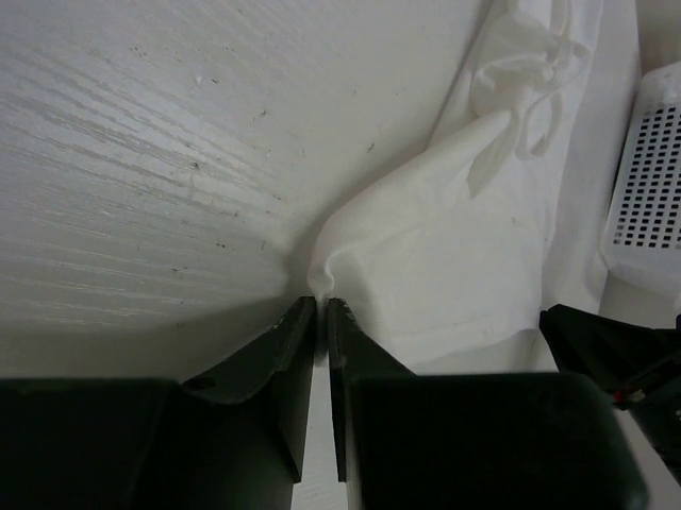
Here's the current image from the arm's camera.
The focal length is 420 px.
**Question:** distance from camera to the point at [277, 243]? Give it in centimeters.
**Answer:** Around 14.1cm.

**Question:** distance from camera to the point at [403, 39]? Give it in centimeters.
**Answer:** Around 17.2cm.

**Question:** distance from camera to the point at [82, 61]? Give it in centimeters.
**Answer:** Around 9.0cm.

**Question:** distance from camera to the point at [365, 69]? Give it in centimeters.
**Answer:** Around 15.8cm.

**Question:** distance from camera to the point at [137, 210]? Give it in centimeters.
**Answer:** Around 10.4cm.

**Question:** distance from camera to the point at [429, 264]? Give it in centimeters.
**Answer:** Around 22.0cm.

